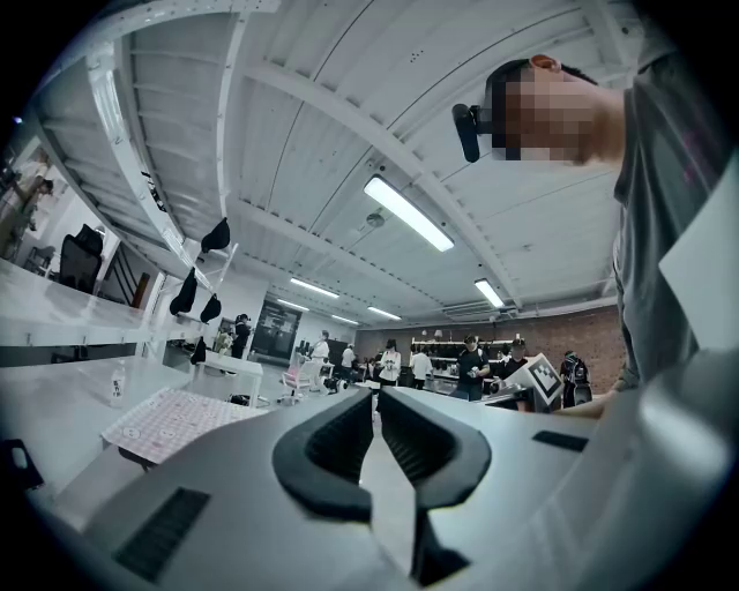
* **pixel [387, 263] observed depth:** 3.2 m.
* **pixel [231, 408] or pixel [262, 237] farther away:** Pixel [262, 237].
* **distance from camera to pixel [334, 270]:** 3.7 m.
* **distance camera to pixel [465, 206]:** 1.7 m.
